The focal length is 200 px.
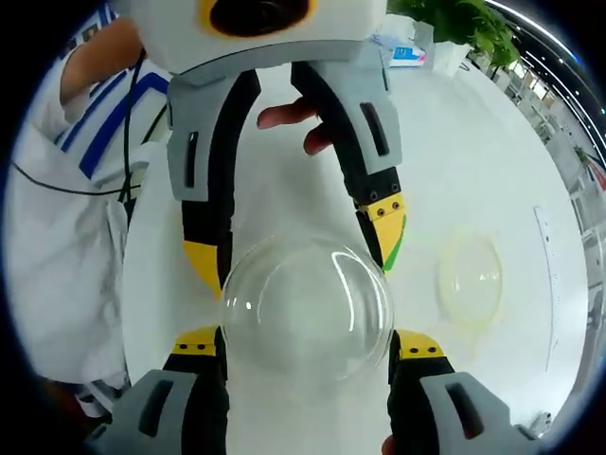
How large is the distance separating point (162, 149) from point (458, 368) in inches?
15.54

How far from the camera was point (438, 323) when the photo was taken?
0.420ft

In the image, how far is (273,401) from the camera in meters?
0.105

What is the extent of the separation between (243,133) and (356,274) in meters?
0.181

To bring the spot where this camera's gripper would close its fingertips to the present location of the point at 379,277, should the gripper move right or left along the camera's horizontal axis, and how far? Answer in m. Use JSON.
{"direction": "right", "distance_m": 0.037}

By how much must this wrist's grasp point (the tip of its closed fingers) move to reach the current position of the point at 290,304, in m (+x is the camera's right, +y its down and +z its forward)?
(-0.026, -0.008, 0.001)

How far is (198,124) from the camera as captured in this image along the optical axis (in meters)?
0.069

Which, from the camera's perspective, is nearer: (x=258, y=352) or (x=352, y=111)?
(x=352, y=111)

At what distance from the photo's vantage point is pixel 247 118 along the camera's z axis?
0.199 m

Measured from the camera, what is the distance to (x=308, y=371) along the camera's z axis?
11.3 cm

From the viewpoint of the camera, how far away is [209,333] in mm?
88

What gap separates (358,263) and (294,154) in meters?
0.114

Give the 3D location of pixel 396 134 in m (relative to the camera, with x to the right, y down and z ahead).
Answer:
(0.043, -0.051, 0.088)

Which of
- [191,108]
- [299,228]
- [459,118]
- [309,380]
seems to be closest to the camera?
[191,108]

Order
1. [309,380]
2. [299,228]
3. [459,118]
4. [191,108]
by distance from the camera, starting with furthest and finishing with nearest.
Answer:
[459,118] → [299,228] → [309,380] → [191,108]

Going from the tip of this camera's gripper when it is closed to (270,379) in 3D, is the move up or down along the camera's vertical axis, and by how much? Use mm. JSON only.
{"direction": "down", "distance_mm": 45}

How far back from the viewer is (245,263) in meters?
0.140

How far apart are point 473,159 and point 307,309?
0.280 m

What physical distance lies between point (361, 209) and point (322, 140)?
2.04 inches

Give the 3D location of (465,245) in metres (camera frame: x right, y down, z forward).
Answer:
(0.147, 0.010, 0.152)

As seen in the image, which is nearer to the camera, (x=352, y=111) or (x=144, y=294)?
(x=352, y=111)

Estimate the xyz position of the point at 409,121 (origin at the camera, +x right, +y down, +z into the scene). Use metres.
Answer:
(0.125, -0.145, 0.208)

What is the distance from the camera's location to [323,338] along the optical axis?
12.2 centimetres

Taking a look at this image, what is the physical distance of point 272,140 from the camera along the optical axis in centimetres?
18.5

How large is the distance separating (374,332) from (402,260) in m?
0.060

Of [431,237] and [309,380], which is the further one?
[431,237]

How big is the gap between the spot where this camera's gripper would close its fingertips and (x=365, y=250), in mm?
55
